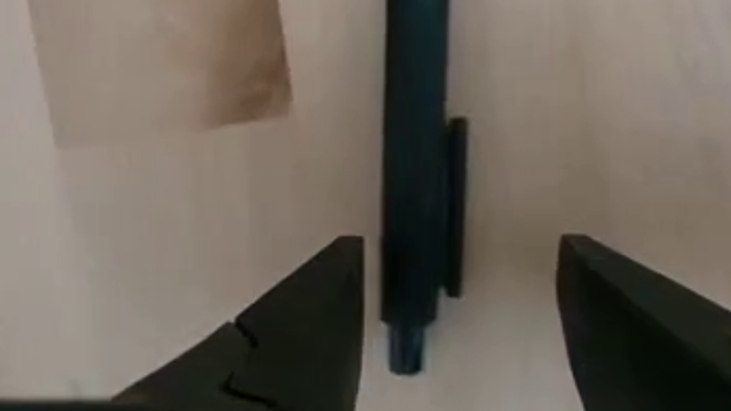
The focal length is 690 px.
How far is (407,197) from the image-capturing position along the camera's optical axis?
112 millimetres

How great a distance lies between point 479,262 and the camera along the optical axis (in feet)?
0.389

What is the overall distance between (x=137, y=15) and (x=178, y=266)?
0.153 ft

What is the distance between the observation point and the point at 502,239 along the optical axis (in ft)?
0.383

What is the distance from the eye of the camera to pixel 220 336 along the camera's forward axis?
0.238 ft

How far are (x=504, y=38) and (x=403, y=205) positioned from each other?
32 mm

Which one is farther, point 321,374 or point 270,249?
point 270,249

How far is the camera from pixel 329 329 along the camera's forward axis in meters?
0.078

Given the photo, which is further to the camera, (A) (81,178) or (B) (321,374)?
(A) (81,178)

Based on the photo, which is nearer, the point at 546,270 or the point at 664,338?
the point at 664,338

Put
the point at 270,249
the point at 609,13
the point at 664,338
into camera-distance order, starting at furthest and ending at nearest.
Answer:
1. the point at 270,249
2. the point at 609,13
3. the point at 664,338

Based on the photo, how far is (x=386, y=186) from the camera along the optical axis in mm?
114

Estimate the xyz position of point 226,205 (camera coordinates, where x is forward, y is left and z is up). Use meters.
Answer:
(0.126, 0.025, 0.000)

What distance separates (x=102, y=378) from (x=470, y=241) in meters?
0.078

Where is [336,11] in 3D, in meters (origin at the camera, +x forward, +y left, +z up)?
(0.114, 0.005, 0.033)

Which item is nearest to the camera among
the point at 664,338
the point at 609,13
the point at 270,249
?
the point at 664,338

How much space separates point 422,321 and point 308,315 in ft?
0.144

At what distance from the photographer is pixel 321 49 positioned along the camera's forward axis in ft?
0.379

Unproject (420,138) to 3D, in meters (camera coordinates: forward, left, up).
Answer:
(0.109, -0.009, 0.011)

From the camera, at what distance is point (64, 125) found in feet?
0.422

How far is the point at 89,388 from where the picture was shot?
14.0 centimetres

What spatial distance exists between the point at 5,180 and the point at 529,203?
99 millimetres

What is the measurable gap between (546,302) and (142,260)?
0.075 m
